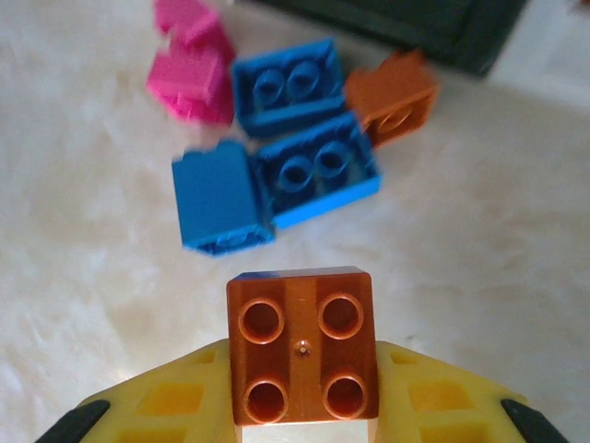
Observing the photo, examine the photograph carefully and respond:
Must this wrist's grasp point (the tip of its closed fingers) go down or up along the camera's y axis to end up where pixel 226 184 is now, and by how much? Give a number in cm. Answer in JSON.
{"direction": "up", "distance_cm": 5.2}

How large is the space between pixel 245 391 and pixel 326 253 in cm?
9.8

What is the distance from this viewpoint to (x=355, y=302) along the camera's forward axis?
0.076 metres

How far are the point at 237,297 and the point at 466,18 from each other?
13.3 centimetres

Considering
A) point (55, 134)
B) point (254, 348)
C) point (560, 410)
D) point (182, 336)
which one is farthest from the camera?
point (55, 134)

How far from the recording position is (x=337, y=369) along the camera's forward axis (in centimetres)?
7.5

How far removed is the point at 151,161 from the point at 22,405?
134 millimetres

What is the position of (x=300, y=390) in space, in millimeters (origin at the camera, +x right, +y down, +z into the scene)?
(1, 34, 75)

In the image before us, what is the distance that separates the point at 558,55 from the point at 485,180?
0.053 metres

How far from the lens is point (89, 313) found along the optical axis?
17.8cm

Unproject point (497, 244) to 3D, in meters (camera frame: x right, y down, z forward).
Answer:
(0.086, 0.008, 0.153)

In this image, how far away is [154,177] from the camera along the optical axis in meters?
0.189

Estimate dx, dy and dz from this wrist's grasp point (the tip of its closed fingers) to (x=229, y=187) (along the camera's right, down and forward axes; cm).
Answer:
(-2.7, -5.0, 5.2)

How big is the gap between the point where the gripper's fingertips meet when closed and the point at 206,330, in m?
0.085

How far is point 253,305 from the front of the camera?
0.246 ft

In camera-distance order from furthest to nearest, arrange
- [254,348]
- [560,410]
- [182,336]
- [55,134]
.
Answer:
[55,134], [182,336], [560,410], [254,348]

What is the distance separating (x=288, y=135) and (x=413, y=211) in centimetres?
7.0

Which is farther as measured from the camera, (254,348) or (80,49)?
(80,49)

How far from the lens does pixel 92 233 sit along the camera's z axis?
188 mm

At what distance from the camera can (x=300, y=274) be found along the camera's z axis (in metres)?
0.079

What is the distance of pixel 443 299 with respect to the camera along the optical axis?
0.152m

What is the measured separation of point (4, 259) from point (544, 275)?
0.865ft

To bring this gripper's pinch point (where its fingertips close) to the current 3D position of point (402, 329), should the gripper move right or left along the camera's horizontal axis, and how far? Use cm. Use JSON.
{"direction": "right", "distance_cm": 4.4}

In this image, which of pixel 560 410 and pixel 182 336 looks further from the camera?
pixel 182 336

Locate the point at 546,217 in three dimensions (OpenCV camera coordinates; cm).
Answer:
(10.6, -0.3, 15.2)

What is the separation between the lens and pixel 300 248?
0.548 ft

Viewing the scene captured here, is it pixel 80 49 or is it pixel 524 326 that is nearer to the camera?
pixel 524 326
